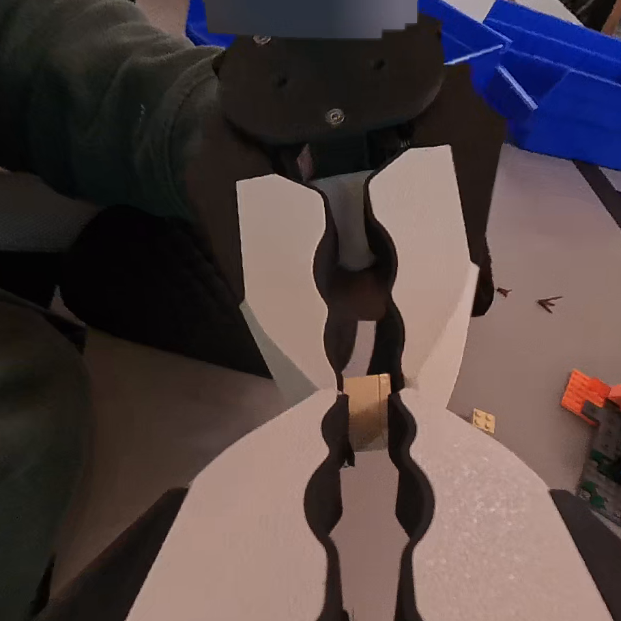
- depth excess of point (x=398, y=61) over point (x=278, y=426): 0.081 m.
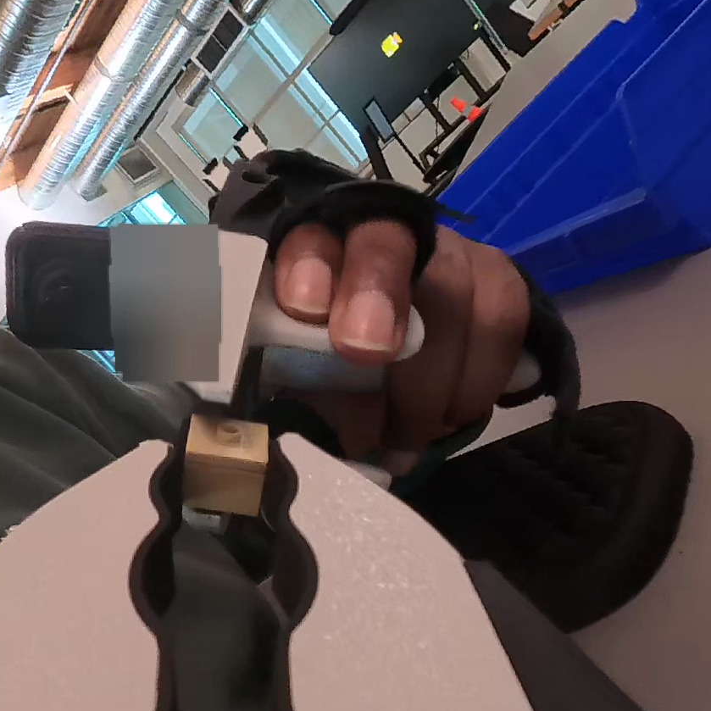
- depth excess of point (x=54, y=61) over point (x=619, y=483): 4.284 m.
